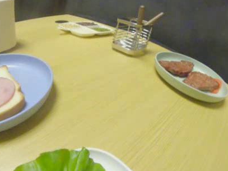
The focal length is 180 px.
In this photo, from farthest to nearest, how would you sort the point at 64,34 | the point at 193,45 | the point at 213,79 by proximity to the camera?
the point at 193,45, the point at 64,34, the point at 213,79

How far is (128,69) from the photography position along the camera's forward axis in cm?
43.7

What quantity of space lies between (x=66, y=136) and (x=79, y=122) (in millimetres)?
36

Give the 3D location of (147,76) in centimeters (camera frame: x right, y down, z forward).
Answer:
(7.8, -2.8, 42.8)

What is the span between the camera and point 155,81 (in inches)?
16.23

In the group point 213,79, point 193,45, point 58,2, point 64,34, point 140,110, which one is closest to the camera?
point 140,110

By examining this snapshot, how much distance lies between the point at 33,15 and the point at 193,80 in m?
0.95

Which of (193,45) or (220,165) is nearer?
(220,165)

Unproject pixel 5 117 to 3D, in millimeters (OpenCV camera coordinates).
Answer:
(-145, 42, 214)

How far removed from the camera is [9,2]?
0.34 m

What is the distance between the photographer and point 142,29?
17.99 inches

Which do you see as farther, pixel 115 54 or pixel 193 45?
pixel 193 45

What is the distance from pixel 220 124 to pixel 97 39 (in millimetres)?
449

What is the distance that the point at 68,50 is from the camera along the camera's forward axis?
0.48 meters

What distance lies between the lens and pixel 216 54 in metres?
0.63

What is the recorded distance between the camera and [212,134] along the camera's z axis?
0.972ft

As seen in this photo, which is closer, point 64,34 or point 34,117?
point 34,117

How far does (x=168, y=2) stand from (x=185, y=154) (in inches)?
28.38

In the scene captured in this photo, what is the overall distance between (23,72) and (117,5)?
2.348 feet

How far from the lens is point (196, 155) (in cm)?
24.9

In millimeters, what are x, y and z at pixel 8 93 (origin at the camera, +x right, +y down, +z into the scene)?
(-153, 5, 240)

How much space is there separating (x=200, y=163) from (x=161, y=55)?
34.2 centimetres

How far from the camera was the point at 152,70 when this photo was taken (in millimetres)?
458
